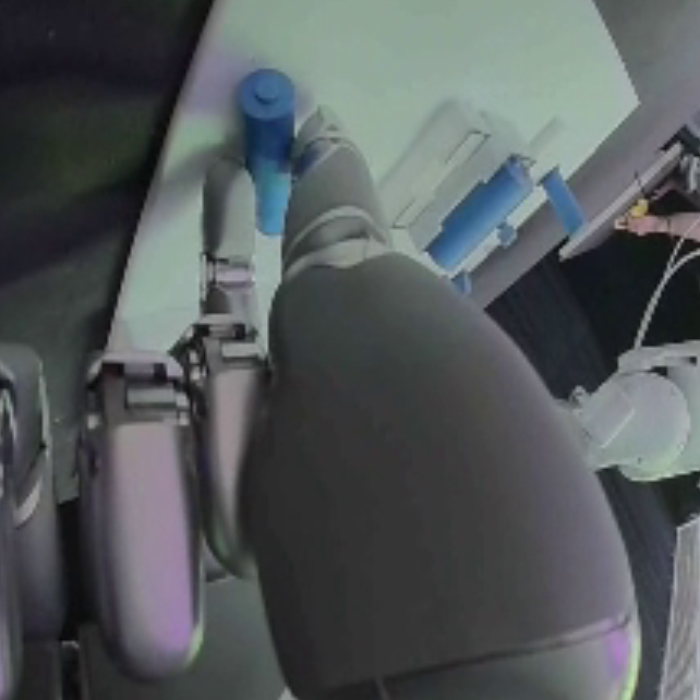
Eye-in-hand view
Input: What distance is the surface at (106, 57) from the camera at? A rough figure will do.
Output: 76 mm
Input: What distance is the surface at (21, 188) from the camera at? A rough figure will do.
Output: 86 mm
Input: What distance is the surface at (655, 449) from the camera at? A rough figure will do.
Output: 380 mm
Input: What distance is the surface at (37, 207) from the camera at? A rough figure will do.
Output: 95 mm
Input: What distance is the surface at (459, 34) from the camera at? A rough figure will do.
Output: 130 mm
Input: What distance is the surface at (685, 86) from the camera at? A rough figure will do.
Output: 388 mm
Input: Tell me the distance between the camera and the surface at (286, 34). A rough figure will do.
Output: 96 mm
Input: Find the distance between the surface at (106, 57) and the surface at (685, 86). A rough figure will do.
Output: 568 mm
